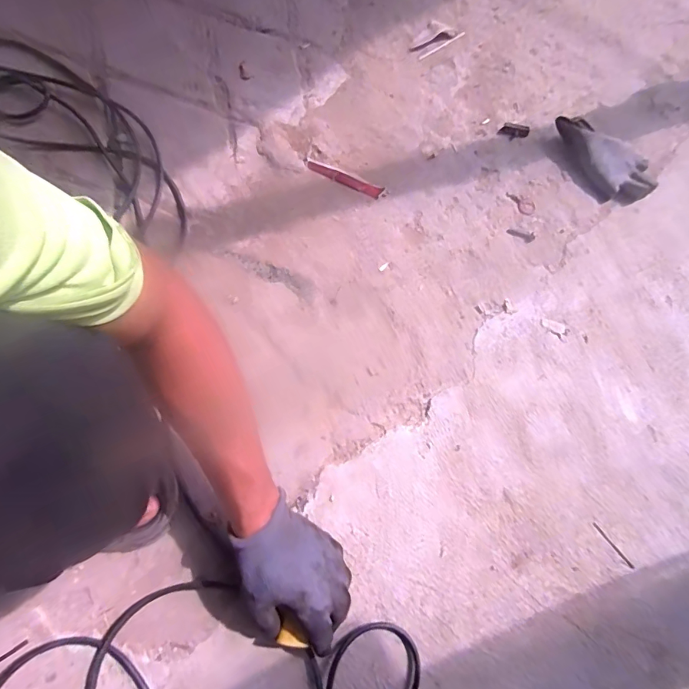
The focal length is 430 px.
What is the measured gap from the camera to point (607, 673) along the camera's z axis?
20.86 inches

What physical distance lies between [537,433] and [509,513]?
0.11 m

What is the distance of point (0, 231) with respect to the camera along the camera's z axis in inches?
6.77

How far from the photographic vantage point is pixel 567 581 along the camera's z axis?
548 mm

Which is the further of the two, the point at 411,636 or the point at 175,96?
the point at 175,96

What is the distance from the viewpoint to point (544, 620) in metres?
0.54

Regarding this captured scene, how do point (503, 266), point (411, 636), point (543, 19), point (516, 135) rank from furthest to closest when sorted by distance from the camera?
point (543, 19)
point (516, 135)
point (503, 266)
point (411, 636)

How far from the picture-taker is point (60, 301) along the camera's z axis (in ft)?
0.68

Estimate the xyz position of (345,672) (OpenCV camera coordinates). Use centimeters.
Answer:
(0.2, 36.7, 48.4)

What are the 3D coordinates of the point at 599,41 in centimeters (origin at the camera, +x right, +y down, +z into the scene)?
(47.4, -56.4, 80.5)

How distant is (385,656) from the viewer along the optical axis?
504mm

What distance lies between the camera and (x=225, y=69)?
0.71 meters

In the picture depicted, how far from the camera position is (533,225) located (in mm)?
676

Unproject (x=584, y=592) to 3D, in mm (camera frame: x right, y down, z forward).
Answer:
(305, 315, 550)

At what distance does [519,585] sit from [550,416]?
0.22m

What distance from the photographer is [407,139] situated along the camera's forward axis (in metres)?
0.71

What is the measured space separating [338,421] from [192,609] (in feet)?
0.89

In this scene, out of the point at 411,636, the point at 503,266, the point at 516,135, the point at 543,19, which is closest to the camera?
the point at 411,636

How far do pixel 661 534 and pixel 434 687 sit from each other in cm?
36.0

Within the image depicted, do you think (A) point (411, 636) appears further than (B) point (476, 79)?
No

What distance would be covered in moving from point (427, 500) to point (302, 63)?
721mm

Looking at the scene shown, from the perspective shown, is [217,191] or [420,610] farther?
[217,191]

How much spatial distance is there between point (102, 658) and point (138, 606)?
5.8cm
